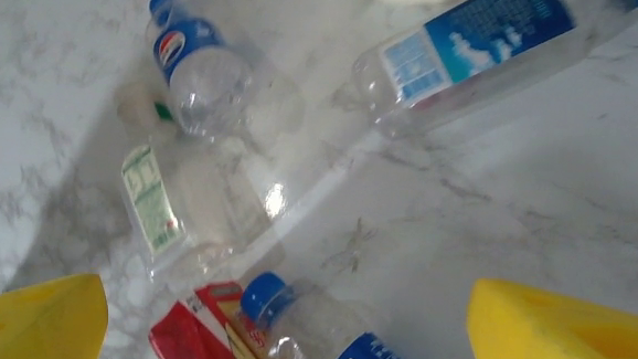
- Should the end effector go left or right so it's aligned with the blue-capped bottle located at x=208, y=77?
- Left.
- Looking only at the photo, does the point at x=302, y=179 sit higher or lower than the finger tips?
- Higher.
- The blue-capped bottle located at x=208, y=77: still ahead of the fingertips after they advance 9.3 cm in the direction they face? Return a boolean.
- True
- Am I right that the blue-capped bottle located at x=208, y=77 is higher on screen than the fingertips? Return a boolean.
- True.
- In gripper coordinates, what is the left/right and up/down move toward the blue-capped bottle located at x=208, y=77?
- Left: 5.6 cm and down: 2.1 cm.
